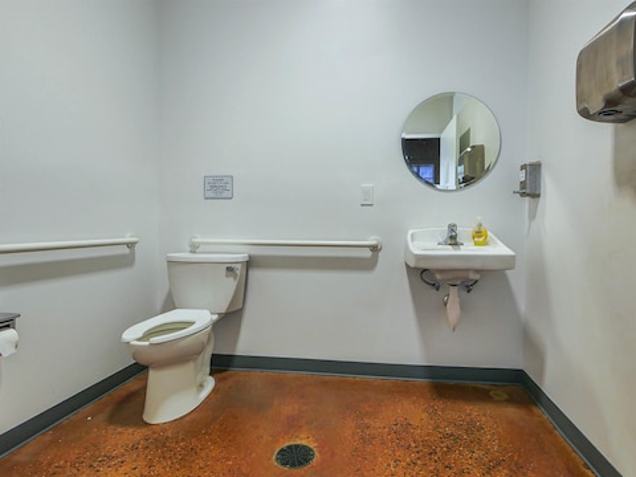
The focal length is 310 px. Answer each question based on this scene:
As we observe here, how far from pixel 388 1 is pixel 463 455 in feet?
7.26

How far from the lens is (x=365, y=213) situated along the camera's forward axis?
1.74 metres

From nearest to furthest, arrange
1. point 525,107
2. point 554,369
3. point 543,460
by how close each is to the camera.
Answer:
1. point 543,460
2. point 554,369
3. point 525,107

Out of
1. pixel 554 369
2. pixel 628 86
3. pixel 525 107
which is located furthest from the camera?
pixel 525 107

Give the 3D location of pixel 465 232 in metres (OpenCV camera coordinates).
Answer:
(0.81, -0.03, 1.59)

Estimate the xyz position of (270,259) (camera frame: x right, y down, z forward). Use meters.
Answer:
(-0.27, 0.12, 1.87)

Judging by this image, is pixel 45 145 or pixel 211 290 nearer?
pixel 45 145

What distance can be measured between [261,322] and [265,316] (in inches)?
1.9

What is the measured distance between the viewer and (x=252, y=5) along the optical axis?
1.83 metres

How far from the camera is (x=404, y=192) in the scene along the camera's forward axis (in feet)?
5.55

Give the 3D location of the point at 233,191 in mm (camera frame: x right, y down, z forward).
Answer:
(-488, -282, 1901)

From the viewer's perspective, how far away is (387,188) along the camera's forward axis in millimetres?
1710

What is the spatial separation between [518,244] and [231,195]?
65.7 inches

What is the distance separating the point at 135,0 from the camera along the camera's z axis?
182cm

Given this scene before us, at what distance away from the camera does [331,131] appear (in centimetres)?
176

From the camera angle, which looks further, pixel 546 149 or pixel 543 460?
pixel 546 149

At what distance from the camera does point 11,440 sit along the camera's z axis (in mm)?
1317

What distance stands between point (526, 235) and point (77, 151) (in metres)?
2.26

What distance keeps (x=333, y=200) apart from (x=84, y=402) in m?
1.58

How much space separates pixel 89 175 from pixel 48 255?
41 centimetres

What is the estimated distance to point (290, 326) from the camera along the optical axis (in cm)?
185

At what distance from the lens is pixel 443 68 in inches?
64.2

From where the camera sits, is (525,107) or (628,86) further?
(525,107)
